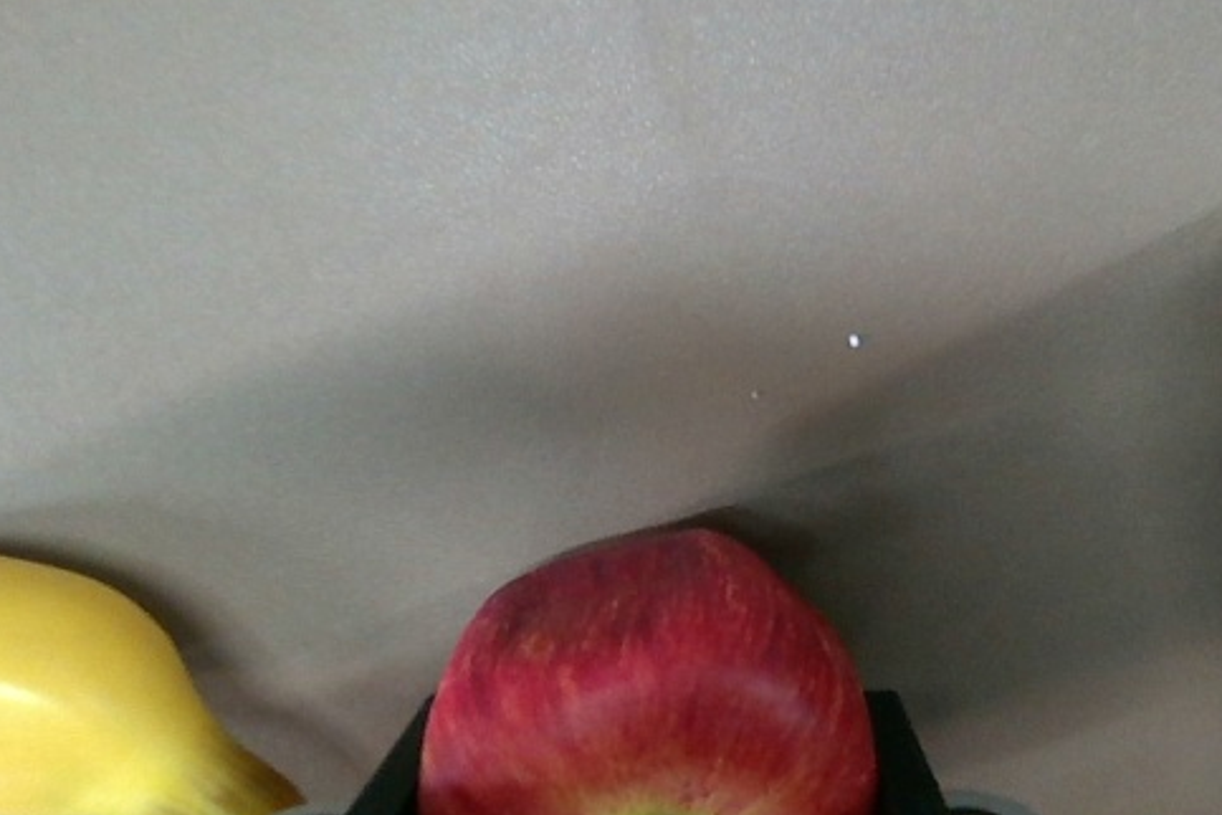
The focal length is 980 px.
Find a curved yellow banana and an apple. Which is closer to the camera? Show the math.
Curved yellow banana: pixel (56, 709), depth ≈ 14.8 cm
Apple: pixel (648, 755), depth ≈ 12.0 cm
Compare the depths: 12.0 < 14.8
Closer: apple
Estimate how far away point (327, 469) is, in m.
0.172
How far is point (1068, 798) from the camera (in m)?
0.189
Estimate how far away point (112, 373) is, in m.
0.168
